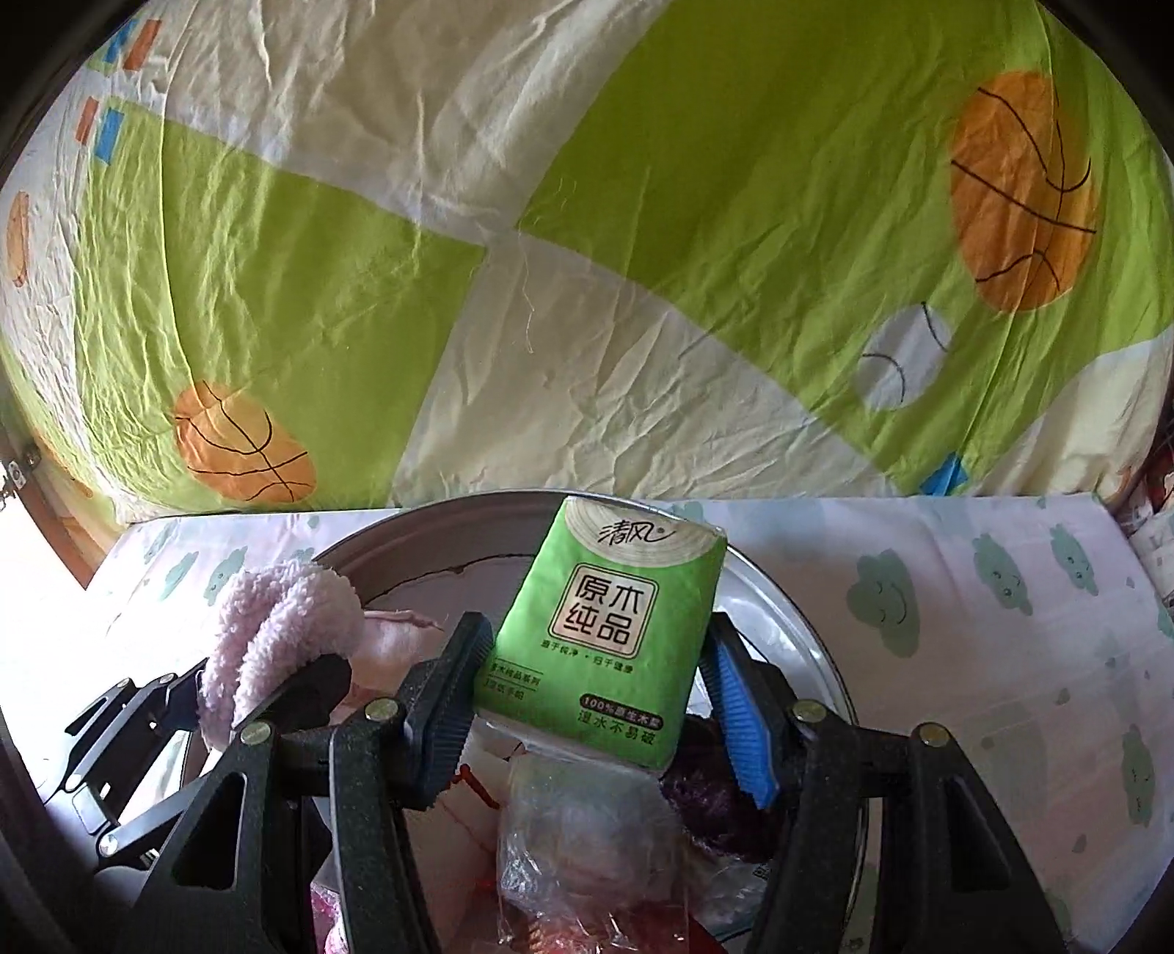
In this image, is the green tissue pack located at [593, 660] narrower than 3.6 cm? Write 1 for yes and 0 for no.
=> 0
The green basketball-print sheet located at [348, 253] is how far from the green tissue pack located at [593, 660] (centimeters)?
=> 21.1 cm
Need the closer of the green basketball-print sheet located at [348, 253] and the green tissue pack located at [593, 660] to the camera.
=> The green tissue pack, by the look of it.
